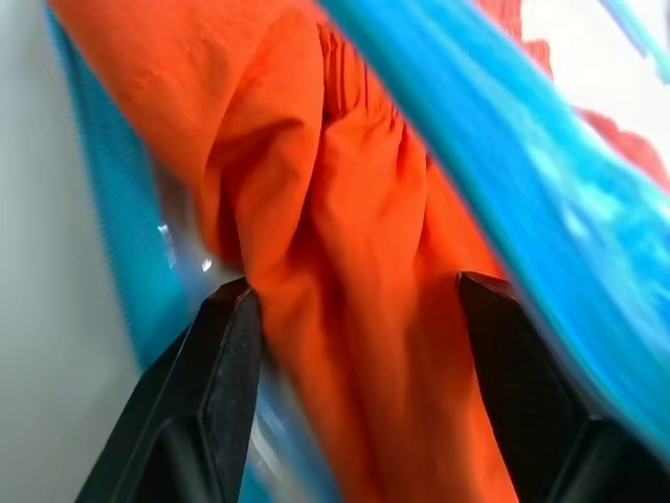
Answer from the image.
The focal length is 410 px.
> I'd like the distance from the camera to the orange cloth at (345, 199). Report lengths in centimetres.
Depth: 8.9 centimetres.
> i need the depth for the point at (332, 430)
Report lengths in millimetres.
I'd say 87 millimetres.
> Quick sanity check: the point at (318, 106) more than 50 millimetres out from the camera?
yes
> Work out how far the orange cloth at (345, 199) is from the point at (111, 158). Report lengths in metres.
Around 0.050 metres.
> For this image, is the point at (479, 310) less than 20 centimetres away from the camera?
yes
